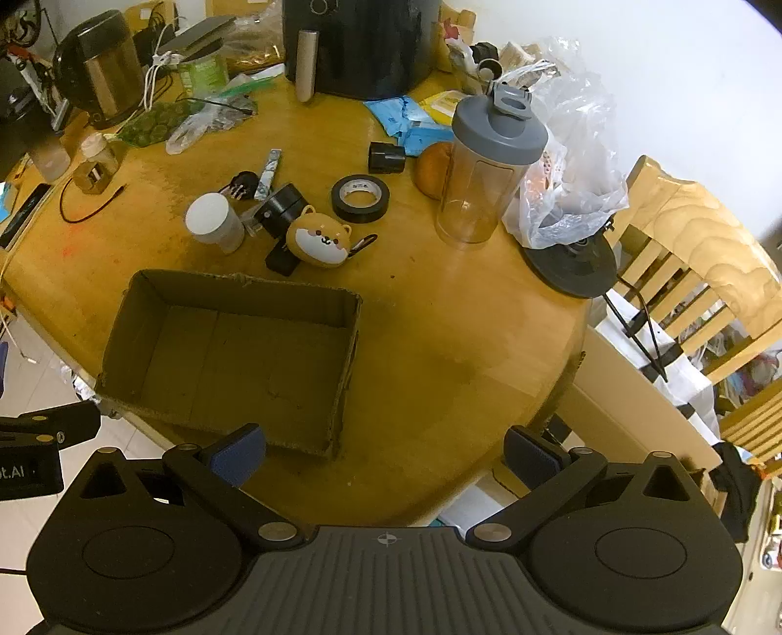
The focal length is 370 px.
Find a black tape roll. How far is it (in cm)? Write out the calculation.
Pixel: (348, 212)
Edges: (331, 199), (389, 199)
Apparent size = 389 − 331 = 58 px
Actual size ≈ 7.1 cm
Depth = focal length × actual size ÷ apparent size = 370 × 7.1 ÷ 58 = 45.3 cm
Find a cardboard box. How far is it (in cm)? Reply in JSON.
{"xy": [215, 353], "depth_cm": 34.6}
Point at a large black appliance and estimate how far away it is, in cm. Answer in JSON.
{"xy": [376, 49], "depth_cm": 45.3}
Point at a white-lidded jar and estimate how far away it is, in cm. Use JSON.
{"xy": [213, 221], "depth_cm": 34.2}
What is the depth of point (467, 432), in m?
0.343
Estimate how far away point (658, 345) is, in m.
0.515
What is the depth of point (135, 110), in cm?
52.9
